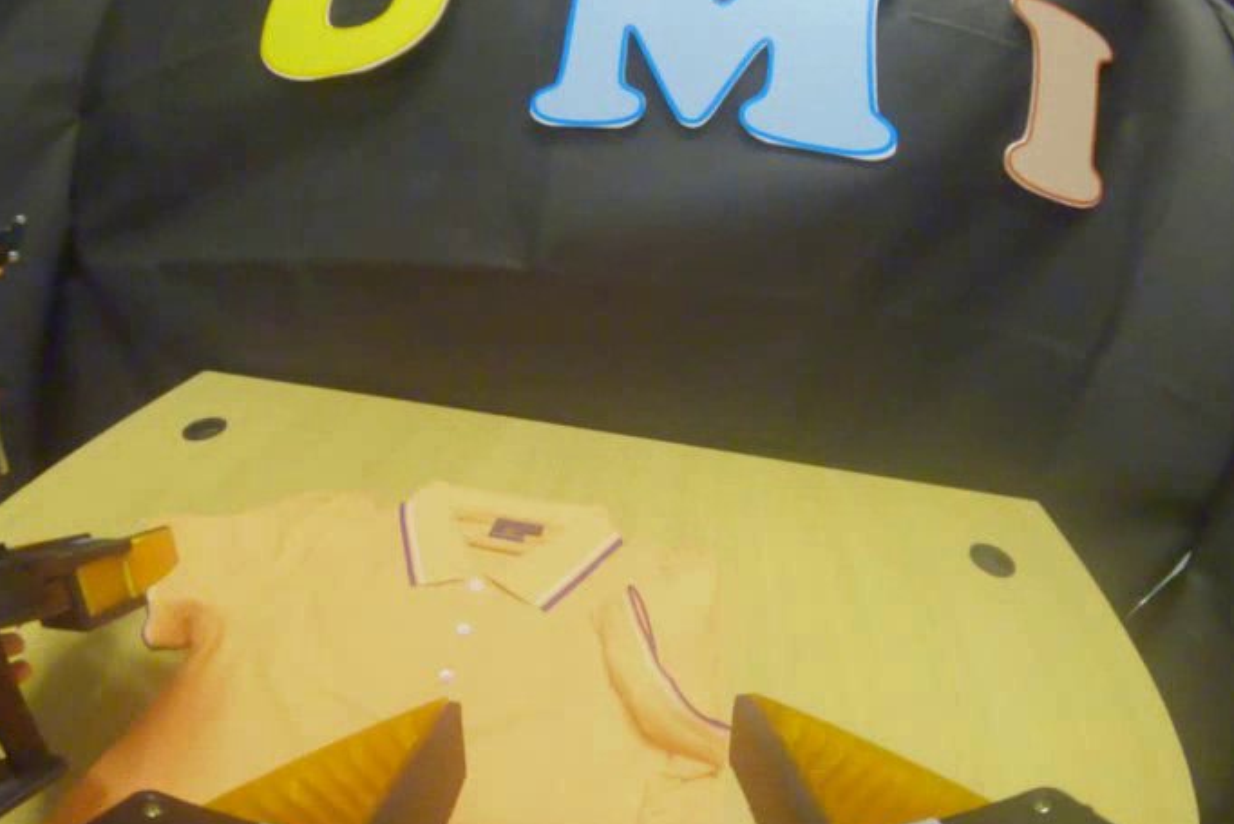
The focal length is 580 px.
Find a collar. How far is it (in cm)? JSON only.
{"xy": [565, 533], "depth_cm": 43.0}
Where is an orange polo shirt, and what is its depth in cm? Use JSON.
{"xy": [348, 605], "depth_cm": 34.4}
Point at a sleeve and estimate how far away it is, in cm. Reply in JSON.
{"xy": [661, 660], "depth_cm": 31.0}
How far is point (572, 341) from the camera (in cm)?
58.0
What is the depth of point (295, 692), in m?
0.277
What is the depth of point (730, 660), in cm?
34.5
